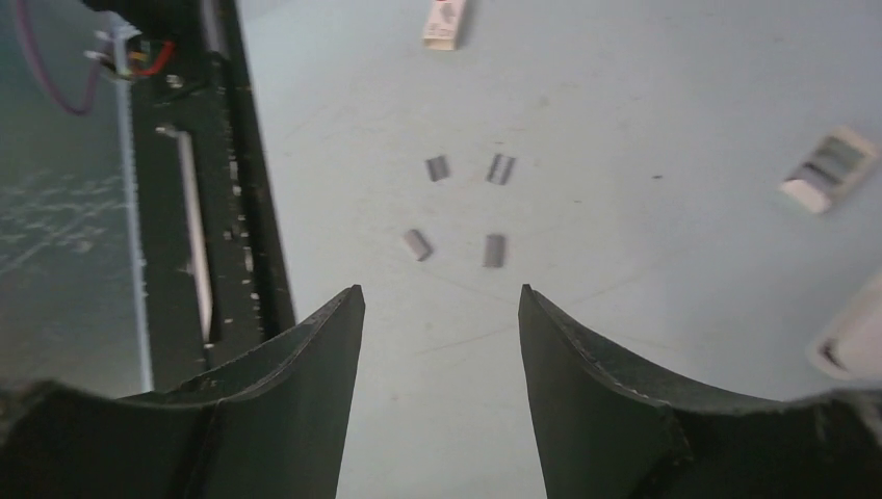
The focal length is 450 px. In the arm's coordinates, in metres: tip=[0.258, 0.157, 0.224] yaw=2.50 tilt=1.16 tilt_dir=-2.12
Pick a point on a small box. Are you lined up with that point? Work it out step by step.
Small box: at (445, 38)
Spot straight below the gripper: (500, 338)
Error right in the picture ≈ -0.038 m
Error up in the picture ≈ 0.268 m
Picture right, in the arm's axes = (cos(yaw), sin(yaw)) = (cos(2.50), sin(2.50)) = (-0.801, 0.598)
Picture up, in the arm's axes = (-sin(yaw), cos(yaw)) = (-0.598, -0.801)
Move = error right * picture right + error up * picture up = -0.038 * (-0.801, 0.598) + 0.268 * (-0.598, -0.801) = (-0.130, -0.237) m
Goal = tip + move = (0.258, 0.157) + (-0.130, -0.237) = (0.128, -0.080) m
Length of the move = sqrt((-0.130)^2 + (-0.237)^2) = 0.270 m
Lined up (within 0.02 m)? 0.270 >= 0.02, so no
